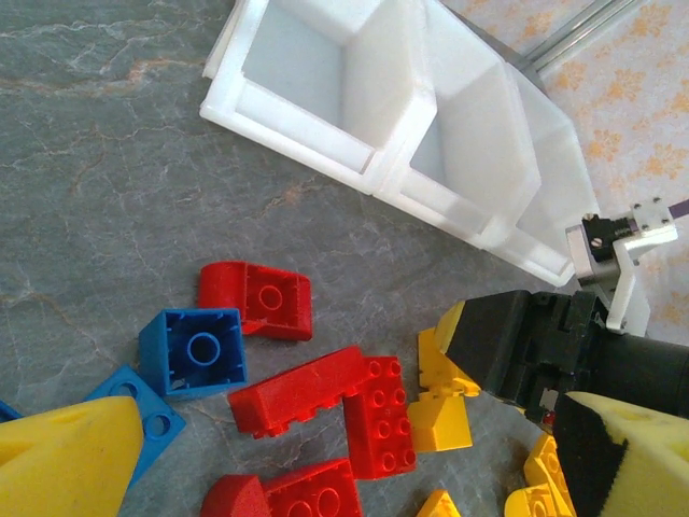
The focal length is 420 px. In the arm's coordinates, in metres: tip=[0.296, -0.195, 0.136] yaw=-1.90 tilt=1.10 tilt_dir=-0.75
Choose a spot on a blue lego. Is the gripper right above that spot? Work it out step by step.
Blue lego: at (190, 347)
Going straight down, the gripper lands at: (165, 450)
Error right in the image: about -0.008 m, after correcting for the viewing angle (in raw pixels, the point is right of the landing spot)
Error up in the image: about 0.035 m
Image right, in the arm's axes = (cos(yaw), sin(yaw)) = (cos(-1.90), sin(-1.90)) = (-0.323, -0.946)
Image up, in the arm's axes = (-sin(yaw), cos(yaw)) = (0.946, -0.323)
Move = error right * image right + error up * image up = -0.008 * (-0.323, -0.946) + 0.035 * (0.946, -0.323) = (0.036, -0.004) m
New position = tip + move = (0.296, -0.195) + (0.036, -0.004) = (0.332, -0.199) m
Length of the move = sqrt(0.036^2 + (-0.004)^2) = 0.036 m
Lined up (within 0.02 m)? 0.036 >= 0.02, so no
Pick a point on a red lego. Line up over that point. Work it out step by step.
Red lego: at (271, 296)
Going straight down, the gripper lands at: (165, 450)
Error right in the image: about 0.035 m
Error up in the image: about 0.074 m
Image right, in the arm's axes = (cos(yaw), sin(yaw)) = (cos(-1.90), sin(-1.90)) = (-0.323, -0.946)
Image up, in the arm's axes = (-sin(yaw), cos(yaw)) = (0.946, -0.323)
Move = error right * image right + error up * image up = 0.035 * (-0.323, -0.946) + 0.074 * (0.946, -0.323) = (0.059, -0.057) m
New position = tip + move = (0.296, -0.195) + (0.059, -0.057) = (0.355, -0.252) m
Length of the move = sqrt(0.059^2 + (-0.057)^2) = 0.082 m
Lined up before the move (within 0.02 m)? 0.082 >= 0.02, so no
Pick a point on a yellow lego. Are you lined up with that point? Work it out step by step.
Yellow lego: at (438, 419)
Going straight down, the gripper lands at: (165, 450)
Error right in the image: about 0.141 m
Error up in the image: about 0.021 m
Image right, in the arm's axes = (cos(yaw), sin(yaw)) = (cos(-1.90), sin(-1.90)) = (-0.323, -0.946)
Image up, in the arm's axes = (-sin(yaw), cos(yaw)) = (0.946, -0.323)
Move = error right * image right + error up * image up = 0.141 * (-0.323, -0.946) + 0.021 * (0.946, -0.323) = (-0.026, -0.140) m
New position = tip + move = (0.296, -0.195) + (-0.026, -0.140) = (0.270, -0.335) m
Length of the move = sqrt((-0.026)^2 + (-0.140)^2) = 0.142 m
Lined up (within 0.02 m)? 0.142 >= 0.02, so no
